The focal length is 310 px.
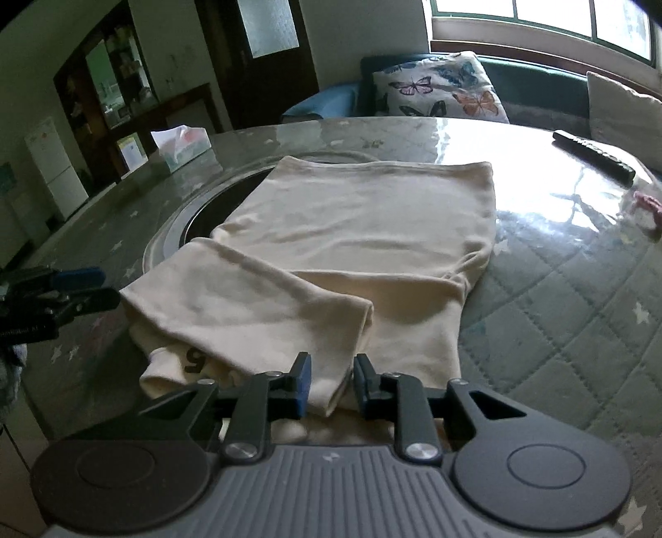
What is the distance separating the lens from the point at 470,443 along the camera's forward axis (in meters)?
0.056

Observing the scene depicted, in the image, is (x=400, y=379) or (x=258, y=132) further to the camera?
(x=258, y=132)

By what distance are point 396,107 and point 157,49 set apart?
2.318 metres

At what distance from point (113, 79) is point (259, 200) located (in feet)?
15.323

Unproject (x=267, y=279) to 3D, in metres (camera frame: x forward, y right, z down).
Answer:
(0.204, -0.042, -0.005)

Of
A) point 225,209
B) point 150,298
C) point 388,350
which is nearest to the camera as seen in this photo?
point 388,350

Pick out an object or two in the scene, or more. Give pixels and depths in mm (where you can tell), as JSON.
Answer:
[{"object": "round dark inset", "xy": [199, 211], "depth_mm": 394}, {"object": "cream garment", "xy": [363, 224], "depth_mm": 284}, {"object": "tissue box", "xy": [182, 145], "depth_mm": 546}, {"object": "black remote", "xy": [593, 155]}]

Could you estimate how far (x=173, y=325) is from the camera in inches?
7.33

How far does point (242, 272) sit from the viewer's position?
21.5 cm

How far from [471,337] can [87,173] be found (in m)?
5.023

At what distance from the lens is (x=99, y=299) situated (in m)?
0.208

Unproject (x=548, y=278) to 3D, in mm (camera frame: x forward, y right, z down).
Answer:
(199, 172, -7)

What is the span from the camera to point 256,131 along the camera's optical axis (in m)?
0.624

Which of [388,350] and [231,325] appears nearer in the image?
[388,350]

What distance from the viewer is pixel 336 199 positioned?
0.329 meters

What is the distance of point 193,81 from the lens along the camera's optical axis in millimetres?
1999

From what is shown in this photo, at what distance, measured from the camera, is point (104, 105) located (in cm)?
286.7

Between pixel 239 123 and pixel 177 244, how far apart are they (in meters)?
2.445
